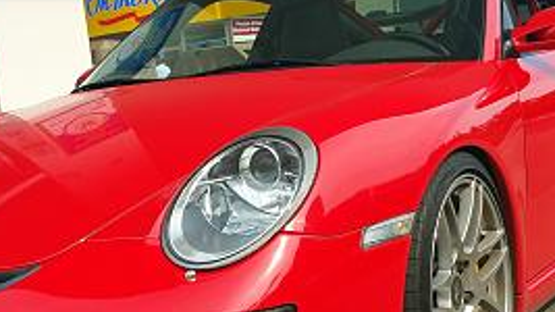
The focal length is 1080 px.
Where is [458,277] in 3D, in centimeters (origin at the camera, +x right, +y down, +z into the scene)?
(45, 30, 267)

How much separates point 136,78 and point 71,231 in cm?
144

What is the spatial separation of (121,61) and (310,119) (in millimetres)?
1429

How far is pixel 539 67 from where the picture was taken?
3.30 m

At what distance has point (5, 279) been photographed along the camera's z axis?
6.82 feet

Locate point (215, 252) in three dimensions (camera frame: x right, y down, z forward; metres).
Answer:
(-0.12, 0.19, 2.07)

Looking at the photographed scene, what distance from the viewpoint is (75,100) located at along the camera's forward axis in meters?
3.32

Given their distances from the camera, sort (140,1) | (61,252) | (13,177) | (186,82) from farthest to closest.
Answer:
1. (140,1)
2. (186,82)
3. (13,177)
4. (61,252)

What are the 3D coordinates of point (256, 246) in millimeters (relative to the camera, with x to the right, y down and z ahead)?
(-40, 173, 2065)

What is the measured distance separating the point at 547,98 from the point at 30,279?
178 cm

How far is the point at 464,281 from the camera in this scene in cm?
271

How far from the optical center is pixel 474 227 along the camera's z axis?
108 inches

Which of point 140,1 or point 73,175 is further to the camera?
point 140,1

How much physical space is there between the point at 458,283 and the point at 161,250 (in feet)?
2.98

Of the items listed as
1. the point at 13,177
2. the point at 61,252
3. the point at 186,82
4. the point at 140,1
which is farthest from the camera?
the point at 140,1

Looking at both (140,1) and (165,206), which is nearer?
(165,206)

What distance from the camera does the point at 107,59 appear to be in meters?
3.78

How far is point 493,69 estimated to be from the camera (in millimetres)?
3033

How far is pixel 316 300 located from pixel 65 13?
538cm

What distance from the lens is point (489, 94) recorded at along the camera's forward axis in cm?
289

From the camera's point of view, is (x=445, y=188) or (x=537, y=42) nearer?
(x=445, y=188)

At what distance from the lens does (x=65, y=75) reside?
709 centimetres

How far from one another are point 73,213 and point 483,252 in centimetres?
111
